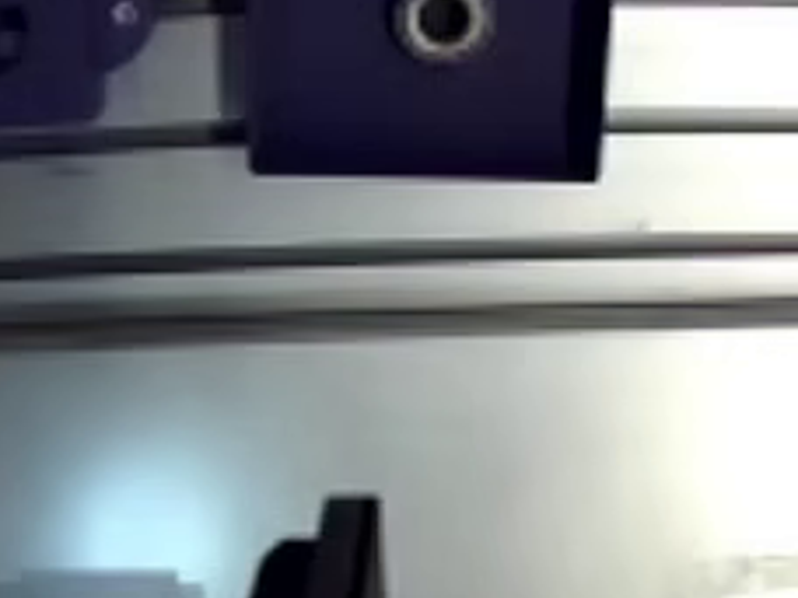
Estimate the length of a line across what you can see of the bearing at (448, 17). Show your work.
Actual span ≈ 3.4 cm
Endpoints: (393, 17), (491, 17)
Span in the image = 491 - 393 = 98 px
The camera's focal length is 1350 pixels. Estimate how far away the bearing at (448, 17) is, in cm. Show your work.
Depth = focal length × actual span / span in the image = 1350 × 3.4 / 98 = 46.8 cm
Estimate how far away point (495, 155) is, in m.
0.494
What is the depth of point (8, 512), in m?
0.541
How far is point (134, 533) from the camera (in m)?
0.548
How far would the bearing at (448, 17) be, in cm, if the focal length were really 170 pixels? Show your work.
Depth = focal length × actual span / span in the image = 170 × 3.4 / 98 = 5.9 cm
